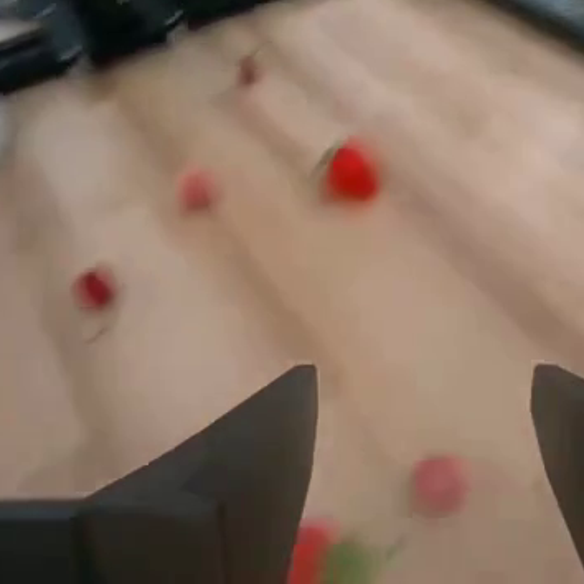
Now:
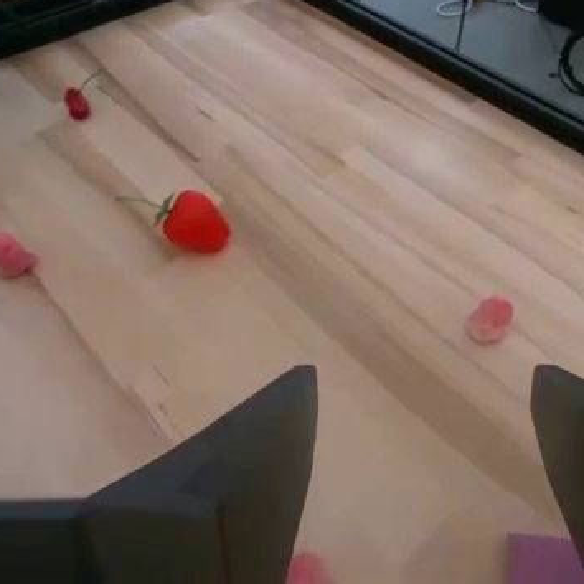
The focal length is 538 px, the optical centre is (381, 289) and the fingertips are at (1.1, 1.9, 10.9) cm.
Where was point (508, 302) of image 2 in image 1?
out of view
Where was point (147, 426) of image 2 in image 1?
[310, 340]
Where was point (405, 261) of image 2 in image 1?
[541, 218]
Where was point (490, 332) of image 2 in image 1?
out of view
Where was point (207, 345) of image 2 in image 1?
[357, 279]
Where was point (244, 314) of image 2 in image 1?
[391, 255]
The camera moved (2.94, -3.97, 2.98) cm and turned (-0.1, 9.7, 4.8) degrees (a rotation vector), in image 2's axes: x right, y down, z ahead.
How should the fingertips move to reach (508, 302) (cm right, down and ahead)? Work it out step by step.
Match in image 1: out of view, so can't triangulate
Depth by eye ≈ 33.3 cm
Right of the camera = (x - centre x) · depth / focal length = (508 - 381) · 33.3 / 538 = 7.9 cm
Down from the camera = (y - centre y) · depth / focal length = (302 - 289) · 33.3 / 538 = 0.8 cm
Offset = (right, down, depth) - fingertips = (7.9, 0.8, 33.3) - (1.1, 1.9, 10.9) = (6.8, -1.1, 22.4) cm
Between the fingers? no
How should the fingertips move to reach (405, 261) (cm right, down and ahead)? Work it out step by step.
Match in image 1: (541, 218)
Lens distortion: small
With the camera's turn undone = (541, 218) rotated by (0.1, -9.7, -4.8) degrees = (440, 210)
Shift in y = 210 - 261 = -51 px
Pixels from centre = 210 - 289 = -79 px
Depth = (focal length · move down - pixels from centre · move ahead) / shift = (538 · (-3.97) - (-79) · 2.98) / (-51) = (-2135.86 - (-235.42)) / (-51) = -1900.44 / (-51) = 37.3 cm
Right of the camera = (x - centre x) · depth / focal length = (405 - 381) · 37.3 / 538 = 1.7 cm
Down from the camera = (y - centre y) · depth / focal length = (261 - 289) · 37.3 / 538 = -1.9 cm
Offset = (right, down, depth) - fingertips = (1.7, -1.9, 37.3) - (1.1, 1.9, 10.9) = (0.6, -3.8, 26.4) cm
Between the fingers? no
